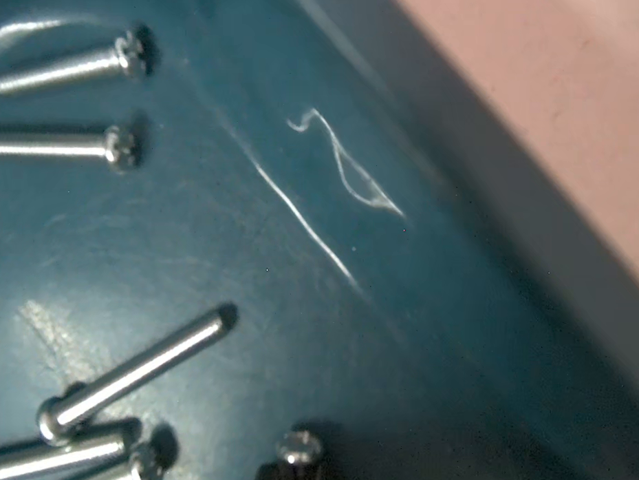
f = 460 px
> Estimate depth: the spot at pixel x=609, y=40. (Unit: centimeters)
9.6 cm
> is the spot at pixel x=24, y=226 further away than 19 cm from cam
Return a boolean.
false
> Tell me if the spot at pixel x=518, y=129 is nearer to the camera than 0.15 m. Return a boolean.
true
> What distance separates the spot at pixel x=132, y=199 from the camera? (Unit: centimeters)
9.8 cm
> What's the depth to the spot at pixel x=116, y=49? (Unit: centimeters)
9.2 cm
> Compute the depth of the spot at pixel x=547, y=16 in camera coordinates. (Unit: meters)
0.096 m
